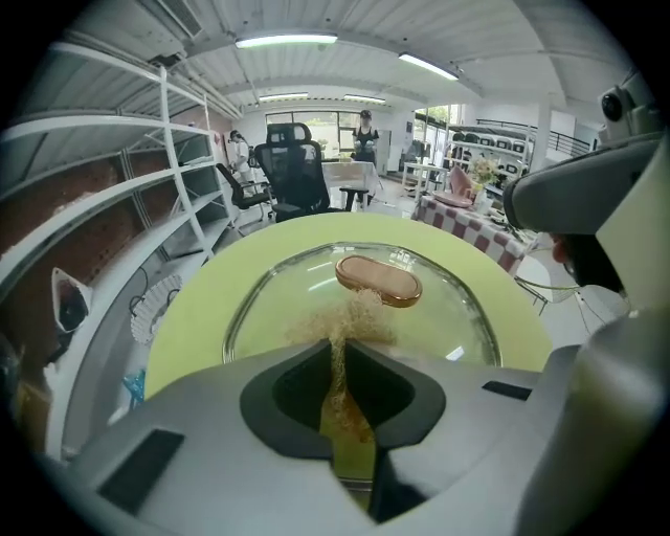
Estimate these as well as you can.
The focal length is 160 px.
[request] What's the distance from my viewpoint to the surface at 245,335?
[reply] Estimated at 152 millimeters.
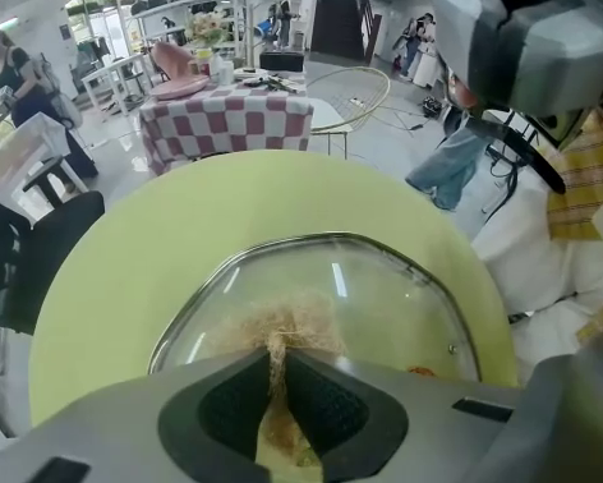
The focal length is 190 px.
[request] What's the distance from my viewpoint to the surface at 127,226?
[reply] Estimated at 171 millimeters.
